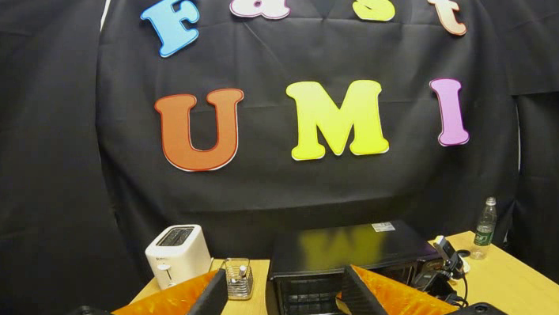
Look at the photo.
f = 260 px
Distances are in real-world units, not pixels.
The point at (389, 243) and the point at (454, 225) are 612 millimeters apart.
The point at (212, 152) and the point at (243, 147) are 105 millimeters apart.
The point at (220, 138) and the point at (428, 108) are 743 millimeters apart.
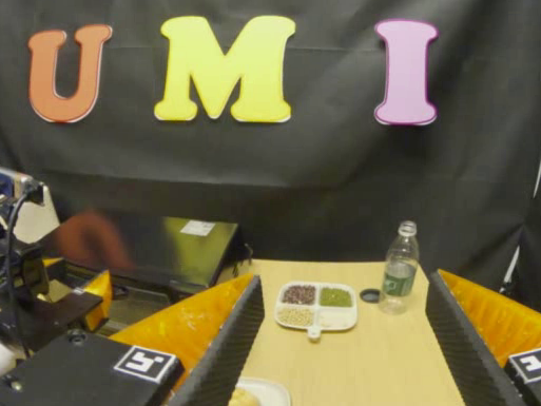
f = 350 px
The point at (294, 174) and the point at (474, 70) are 579 millimeters apart.
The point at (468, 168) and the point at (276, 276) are 602 millimeters apart.
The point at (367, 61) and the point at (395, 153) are 277 millimeters apart.
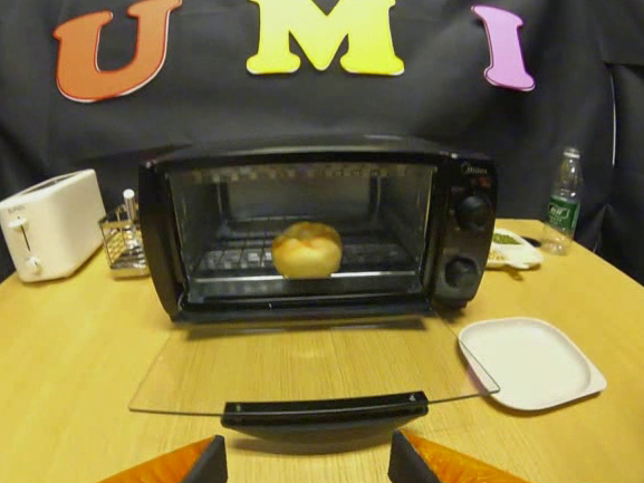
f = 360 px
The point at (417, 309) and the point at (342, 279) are 89 millimeters apart.
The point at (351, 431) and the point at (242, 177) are 246 millimeters apart.
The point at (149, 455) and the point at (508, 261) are 526 millimeters apart.
